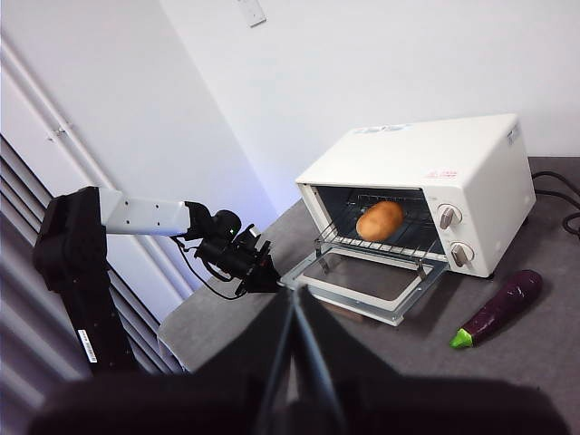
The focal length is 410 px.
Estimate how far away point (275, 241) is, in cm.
107.3
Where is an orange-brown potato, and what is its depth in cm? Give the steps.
Location: (379, 222)
Edges: (361, 236), (400, 206)
Apparent size = √((400 - 361)² + (236 - 206)²) = 49 px
Real size ≈ 8.6 cm
Distance = focal length × real size / apparent size = 410 × 8.6 / 49 = 72.0 cm
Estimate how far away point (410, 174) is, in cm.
65.4
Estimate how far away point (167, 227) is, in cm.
70.9
